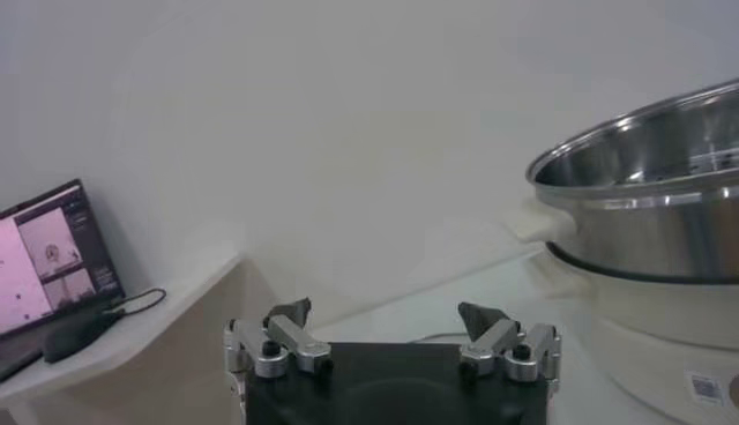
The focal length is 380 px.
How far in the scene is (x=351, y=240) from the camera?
0.75 meters

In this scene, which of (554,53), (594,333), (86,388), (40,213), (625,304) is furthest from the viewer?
(86,388)

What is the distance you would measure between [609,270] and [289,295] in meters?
0.62

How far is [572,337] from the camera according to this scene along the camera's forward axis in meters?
0.47

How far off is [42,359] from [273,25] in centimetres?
64.4

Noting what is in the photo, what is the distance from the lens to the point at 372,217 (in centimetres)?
73.7

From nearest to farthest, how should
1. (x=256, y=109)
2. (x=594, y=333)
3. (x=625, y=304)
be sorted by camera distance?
1. (x=625, y=304)
2. (x=594, y=333)
3. (x=256, y=109)

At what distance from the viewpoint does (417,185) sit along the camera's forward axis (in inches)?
28.08

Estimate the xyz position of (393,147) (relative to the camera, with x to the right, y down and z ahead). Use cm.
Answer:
(4.0, -12.3, 70.0)

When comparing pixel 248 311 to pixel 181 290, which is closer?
pixel 181 290

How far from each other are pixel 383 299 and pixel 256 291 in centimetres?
26.9

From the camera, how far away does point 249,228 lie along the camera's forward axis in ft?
2.52

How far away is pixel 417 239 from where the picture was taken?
73.9cm

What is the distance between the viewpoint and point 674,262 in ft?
0.85

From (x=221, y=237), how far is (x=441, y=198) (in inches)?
17.79

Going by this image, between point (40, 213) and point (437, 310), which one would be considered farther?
point (40, 213)

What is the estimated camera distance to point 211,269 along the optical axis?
720 millimetres

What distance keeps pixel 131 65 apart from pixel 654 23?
911mm

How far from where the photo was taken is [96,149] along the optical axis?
0.76 meters

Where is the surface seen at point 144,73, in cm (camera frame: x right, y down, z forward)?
(-42.6, -26.4, 70.8)

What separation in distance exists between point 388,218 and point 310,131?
22.2 centimetres

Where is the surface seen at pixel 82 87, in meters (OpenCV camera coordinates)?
(-0.558, -0.245, 0.726)
